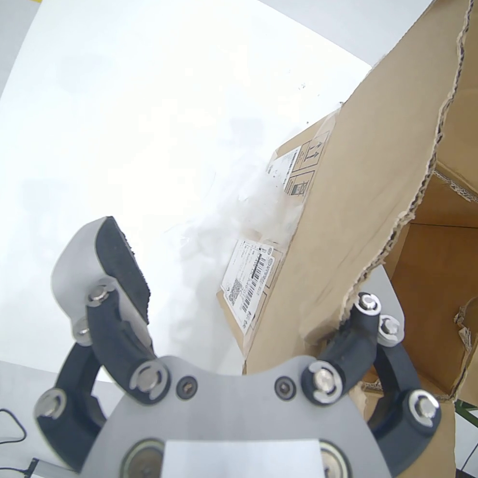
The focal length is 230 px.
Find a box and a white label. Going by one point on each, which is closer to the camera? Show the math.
Box: at (434, 135), depth ≈ 7.5 cm
White label: at (252, 260), depth ≈ 24.8 cm
Depths: 7.5 < 24.8
Answer: box
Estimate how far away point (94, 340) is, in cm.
6.8
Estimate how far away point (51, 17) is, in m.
0.263
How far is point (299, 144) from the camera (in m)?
0.247
